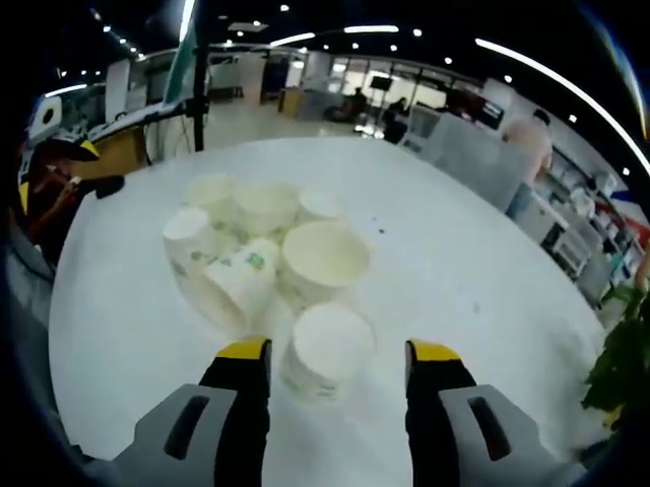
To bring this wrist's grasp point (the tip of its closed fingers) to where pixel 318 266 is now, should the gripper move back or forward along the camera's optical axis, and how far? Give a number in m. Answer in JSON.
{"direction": "forward", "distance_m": 0.042}

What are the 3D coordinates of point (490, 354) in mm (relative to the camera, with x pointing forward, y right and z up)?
(212, 210, -147)

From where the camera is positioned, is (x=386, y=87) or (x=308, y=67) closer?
(x=386, y=87)

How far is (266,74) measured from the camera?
3.958m

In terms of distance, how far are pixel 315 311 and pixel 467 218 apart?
1.761 ft

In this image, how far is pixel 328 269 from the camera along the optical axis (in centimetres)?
16.8

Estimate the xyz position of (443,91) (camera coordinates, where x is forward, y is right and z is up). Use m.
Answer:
(3.646, 2.528, 3.676)

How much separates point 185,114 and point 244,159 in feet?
0.993

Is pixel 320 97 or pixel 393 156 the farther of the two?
pixel 320 97

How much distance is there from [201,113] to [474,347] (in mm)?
875

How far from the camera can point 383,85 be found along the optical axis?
352.3 cm

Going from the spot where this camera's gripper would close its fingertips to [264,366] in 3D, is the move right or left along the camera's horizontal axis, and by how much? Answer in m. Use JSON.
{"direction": "left", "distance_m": 0.042}

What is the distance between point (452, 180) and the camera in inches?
29.34

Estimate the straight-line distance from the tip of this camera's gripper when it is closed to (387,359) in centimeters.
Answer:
10.0

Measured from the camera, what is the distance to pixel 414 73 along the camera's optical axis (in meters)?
3.730

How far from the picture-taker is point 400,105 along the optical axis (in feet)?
13.232

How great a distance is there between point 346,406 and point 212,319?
0.155 metres

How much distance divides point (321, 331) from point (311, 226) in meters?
0.100

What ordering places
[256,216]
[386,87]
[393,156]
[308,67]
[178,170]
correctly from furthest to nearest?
1. [308,67]
2. [386,87]
3. [393,156]
4. [178,170]
5. [256,216]

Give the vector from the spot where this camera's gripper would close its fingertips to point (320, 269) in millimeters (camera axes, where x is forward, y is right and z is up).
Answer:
(40, -23, 38)

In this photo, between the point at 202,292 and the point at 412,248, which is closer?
the point at 202,292

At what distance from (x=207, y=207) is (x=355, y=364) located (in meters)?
0.195

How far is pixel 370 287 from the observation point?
265mm

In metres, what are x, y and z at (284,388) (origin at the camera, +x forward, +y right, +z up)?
(0.157, -0.045, -0.124)

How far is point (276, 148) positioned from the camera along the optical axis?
1.878 feet

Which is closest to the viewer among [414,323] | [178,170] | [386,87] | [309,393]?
[309,393]

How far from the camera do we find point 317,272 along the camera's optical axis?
165 mm
